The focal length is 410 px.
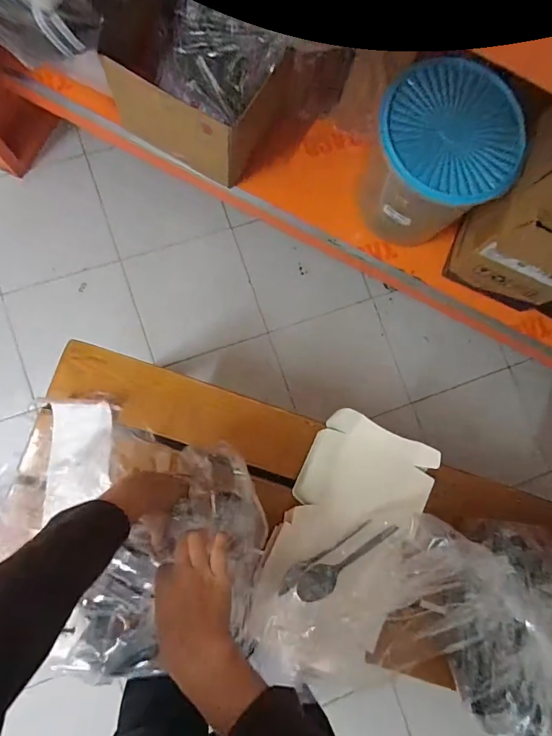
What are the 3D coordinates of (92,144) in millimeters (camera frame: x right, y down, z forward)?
(-500, -606, 1116)

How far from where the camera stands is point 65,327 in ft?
3.44

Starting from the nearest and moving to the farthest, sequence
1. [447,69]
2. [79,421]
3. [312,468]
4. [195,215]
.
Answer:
[79,421]
[312,468]
[447,69]
[195,215]

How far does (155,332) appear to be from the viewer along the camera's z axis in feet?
3.51

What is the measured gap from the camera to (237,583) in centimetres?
49.9

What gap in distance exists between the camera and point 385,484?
60.5 cm

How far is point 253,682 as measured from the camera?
0.30 metres

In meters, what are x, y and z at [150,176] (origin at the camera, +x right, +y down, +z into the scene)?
(-0.316, -0.482, 1.036)

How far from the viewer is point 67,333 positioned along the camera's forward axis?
1.05 m

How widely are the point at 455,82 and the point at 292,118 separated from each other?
34.3 centimetres

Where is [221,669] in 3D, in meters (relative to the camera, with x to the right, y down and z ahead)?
(-0.041, 0.226, 0.308)

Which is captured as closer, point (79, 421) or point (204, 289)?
point (79, 421)

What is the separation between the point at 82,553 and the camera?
354mm

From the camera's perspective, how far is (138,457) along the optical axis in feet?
1.84

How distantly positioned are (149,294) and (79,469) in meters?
0.70

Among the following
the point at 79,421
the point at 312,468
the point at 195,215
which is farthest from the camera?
the point at 195,215

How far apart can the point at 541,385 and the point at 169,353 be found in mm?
1021

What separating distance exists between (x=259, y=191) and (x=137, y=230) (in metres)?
0.33

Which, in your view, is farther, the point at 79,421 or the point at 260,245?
the point at 260,245

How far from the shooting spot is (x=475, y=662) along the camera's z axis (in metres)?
0.52

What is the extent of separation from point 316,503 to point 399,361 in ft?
2.19

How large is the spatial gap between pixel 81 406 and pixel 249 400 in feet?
0.73

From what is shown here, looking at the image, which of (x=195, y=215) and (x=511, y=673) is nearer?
(x=511, y=673)
